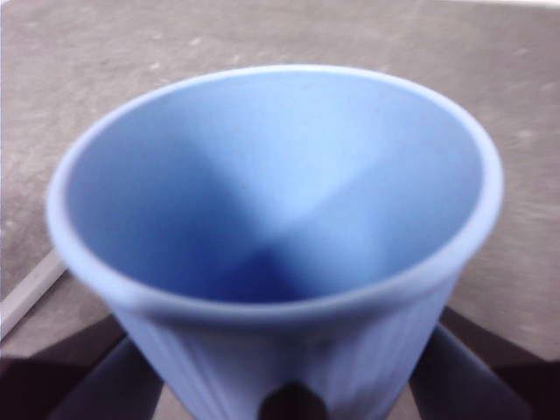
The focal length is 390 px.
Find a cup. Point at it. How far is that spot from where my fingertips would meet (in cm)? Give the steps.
Where the fingertips would meet: pixel (286, 284), depth: about 13.4 cm
Cup: pixel (276, 223), depth: about 12.8 cm
Forward = object depth - fingertip depth = 12.8 - 13.4 = -0.6 cm
Right of the fingertips: about -0.3 cm
Down from the fingertips: about -2.1 cm
Straight-line distance = sqrt(forward^2 + right^2 + down^2) = sqrt((-0.6)^2 + (-0.3)^2 + (-2.1)^2) = 2.2 cm
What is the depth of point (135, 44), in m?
0.555
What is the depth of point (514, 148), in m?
0.349
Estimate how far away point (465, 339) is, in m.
0.080
